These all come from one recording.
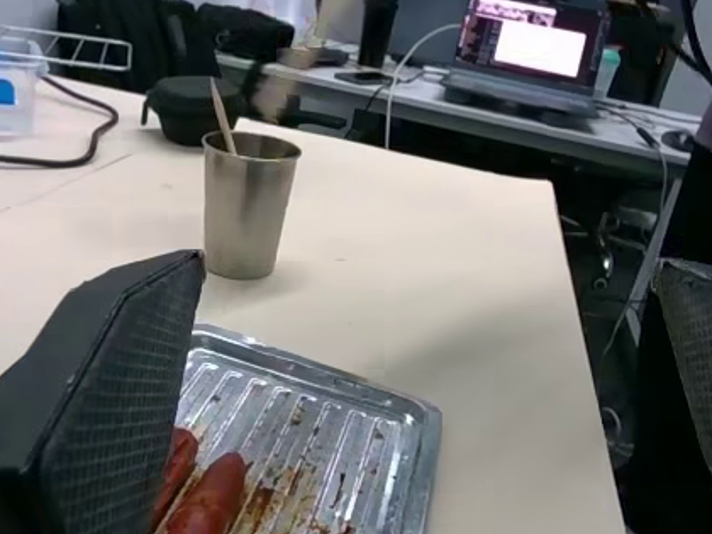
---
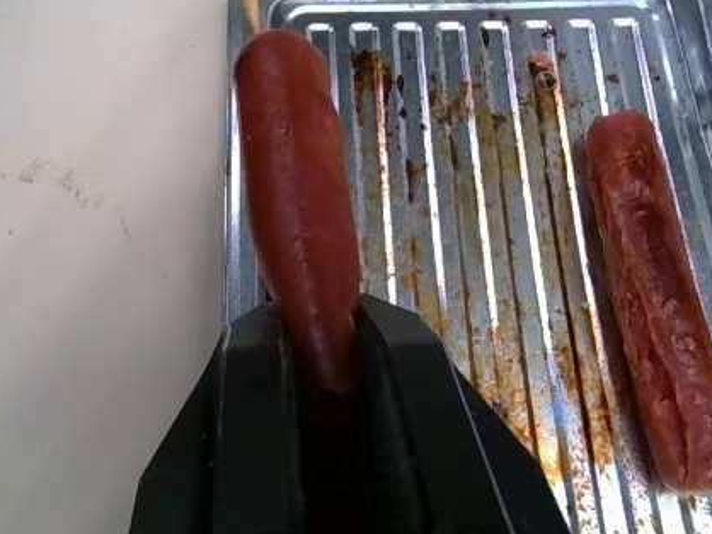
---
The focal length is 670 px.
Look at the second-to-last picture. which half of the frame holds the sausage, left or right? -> left
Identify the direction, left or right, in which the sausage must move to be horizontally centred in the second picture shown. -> left
